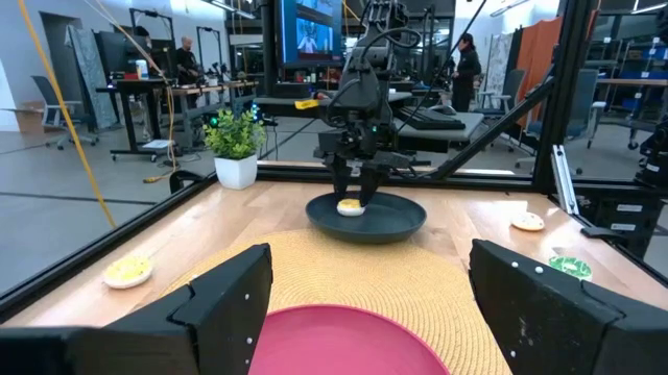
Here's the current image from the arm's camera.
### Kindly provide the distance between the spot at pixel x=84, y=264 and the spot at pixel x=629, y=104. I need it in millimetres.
4860

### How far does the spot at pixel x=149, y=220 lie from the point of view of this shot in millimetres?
565

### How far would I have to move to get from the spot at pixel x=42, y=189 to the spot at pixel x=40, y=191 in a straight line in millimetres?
68

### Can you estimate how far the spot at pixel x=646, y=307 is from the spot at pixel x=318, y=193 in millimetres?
658

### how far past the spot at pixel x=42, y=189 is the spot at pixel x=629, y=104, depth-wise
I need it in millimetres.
763

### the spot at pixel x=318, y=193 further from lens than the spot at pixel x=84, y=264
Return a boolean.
true

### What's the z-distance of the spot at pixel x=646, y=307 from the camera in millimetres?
61

